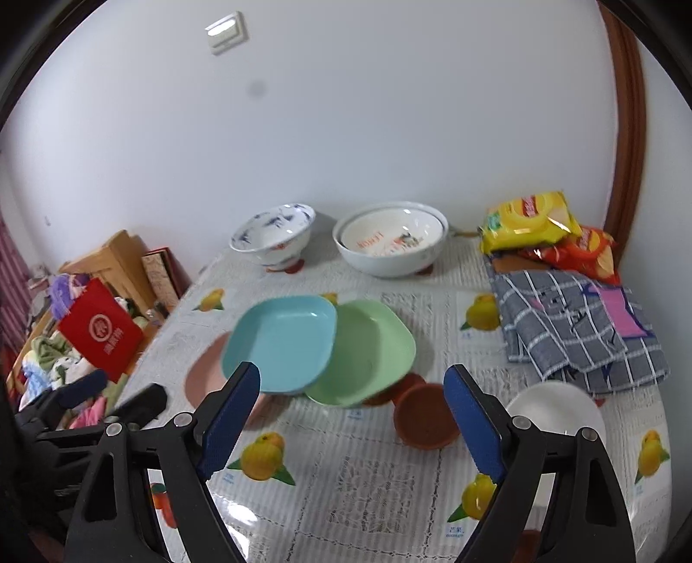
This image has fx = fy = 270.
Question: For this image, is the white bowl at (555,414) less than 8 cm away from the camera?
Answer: no

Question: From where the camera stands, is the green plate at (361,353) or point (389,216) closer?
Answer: The green plate at (361,353) is closer to the camera.

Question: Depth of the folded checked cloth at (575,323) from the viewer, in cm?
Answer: Depth: 25.8 cm.

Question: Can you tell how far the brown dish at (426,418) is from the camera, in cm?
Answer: 23.8 cm from the camera.

